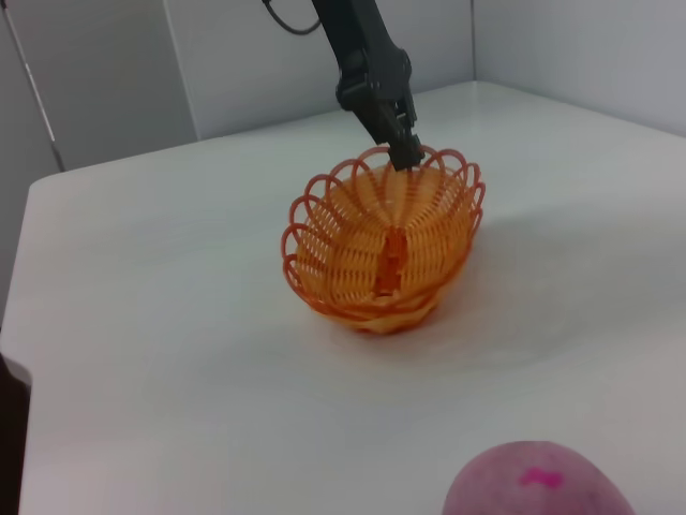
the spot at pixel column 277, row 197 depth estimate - 585 mm.
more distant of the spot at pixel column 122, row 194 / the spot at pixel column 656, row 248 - The spot at pixel column 122, row 194.
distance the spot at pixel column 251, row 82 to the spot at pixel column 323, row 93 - 93 mm.
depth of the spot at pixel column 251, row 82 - 823 mm.
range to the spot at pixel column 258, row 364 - 352 mm.
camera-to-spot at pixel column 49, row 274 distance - 499 mm.
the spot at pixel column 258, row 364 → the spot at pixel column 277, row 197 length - 260 mm.
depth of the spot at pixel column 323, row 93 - 848 mm.
